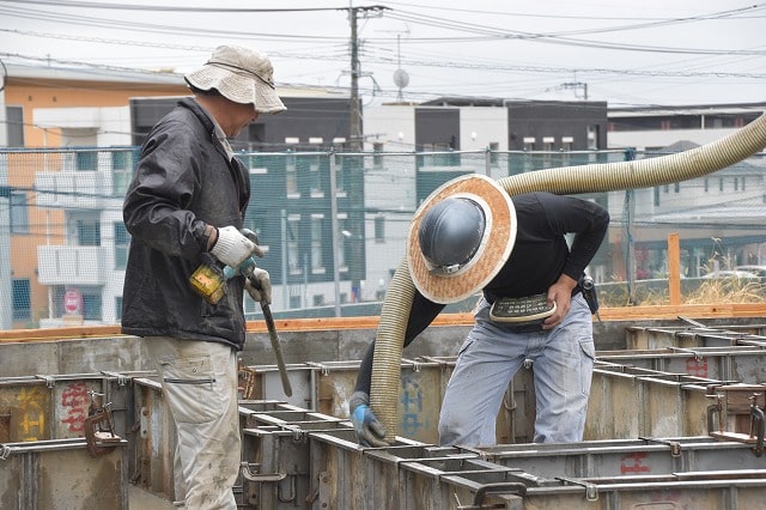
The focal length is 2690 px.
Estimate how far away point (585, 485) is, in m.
10.823
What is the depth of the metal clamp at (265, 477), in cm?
1389.3
